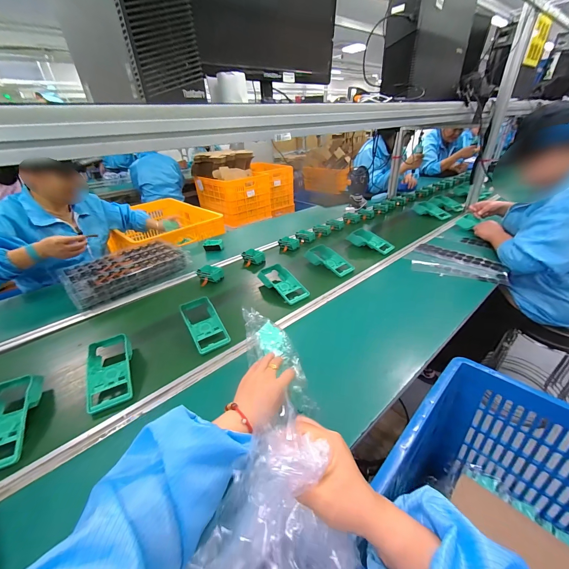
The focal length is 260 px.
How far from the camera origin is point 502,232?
1.04 meters

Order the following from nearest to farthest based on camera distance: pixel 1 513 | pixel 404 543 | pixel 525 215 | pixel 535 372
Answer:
pixel 404 543
pixel 1 513
pixel 525 215
pixel 535 372

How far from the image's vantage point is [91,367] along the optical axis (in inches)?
22.62

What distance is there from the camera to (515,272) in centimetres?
91.7

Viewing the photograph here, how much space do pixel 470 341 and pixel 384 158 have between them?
1.30m

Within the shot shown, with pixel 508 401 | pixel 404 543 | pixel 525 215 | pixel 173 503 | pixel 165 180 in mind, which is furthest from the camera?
pixel 165 180

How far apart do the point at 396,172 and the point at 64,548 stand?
1.95m

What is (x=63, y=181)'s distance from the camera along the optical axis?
0.98m

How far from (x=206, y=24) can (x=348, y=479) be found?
101.3cm

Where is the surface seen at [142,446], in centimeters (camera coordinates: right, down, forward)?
(-17.7, 20.2, 32.9)

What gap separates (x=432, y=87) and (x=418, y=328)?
971mm

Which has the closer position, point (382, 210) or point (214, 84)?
point (214, 84)

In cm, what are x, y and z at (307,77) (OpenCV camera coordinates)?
(6.7, -61.1, 78.0)

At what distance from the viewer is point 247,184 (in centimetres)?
242.0

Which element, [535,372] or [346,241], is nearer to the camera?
[346,241]

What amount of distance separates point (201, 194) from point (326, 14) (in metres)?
2.17

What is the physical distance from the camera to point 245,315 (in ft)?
1.89

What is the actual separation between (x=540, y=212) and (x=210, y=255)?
119.9cm

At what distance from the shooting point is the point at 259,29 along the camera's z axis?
75.7 cm

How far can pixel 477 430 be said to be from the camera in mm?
595

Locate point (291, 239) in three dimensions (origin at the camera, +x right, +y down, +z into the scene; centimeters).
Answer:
(3.2, -19.8, 117.0)

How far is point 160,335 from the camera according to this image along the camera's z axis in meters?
0.74

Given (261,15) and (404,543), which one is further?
(261,15)
